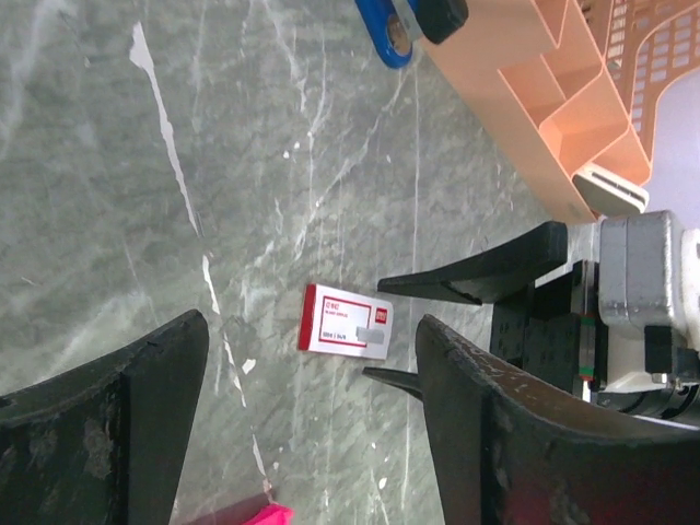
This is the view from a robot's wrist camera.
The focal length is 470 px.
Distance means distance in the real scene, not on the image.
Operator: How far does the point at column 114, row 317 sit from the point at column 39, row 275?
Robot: 3.5 cm.
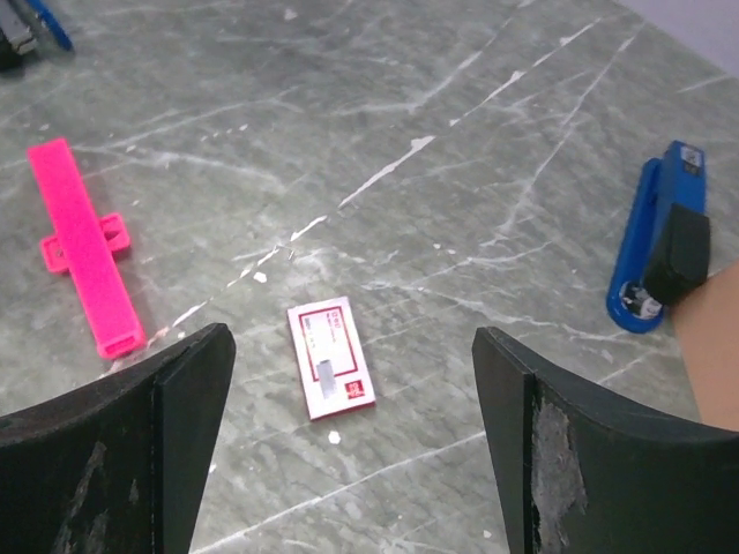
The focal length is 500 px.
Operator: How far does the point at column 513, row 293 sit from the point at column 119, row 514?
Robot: 29.1 cm.
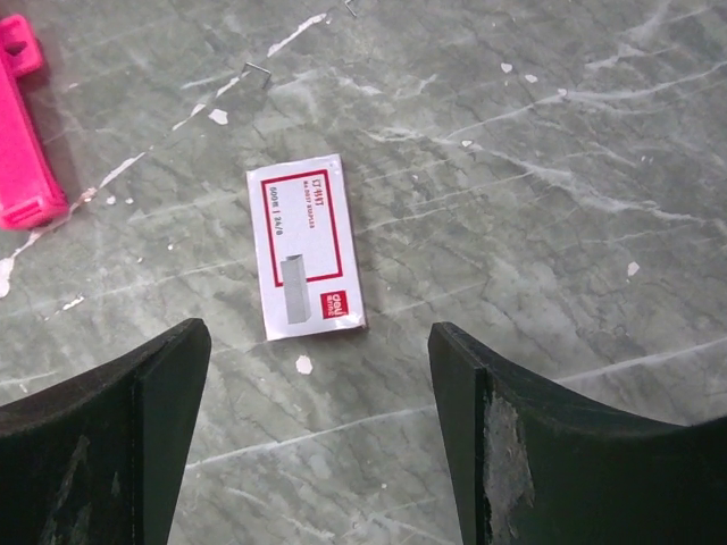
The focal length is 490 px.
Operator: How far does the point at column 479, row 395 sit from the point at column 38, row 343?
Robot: 19.8 cm.
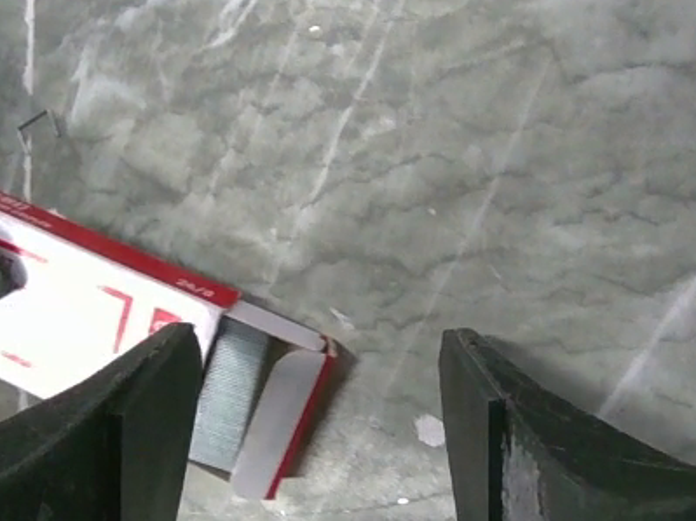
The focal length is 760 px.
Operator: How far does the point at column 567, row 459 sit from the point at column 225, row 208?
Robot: 11.2 cm.
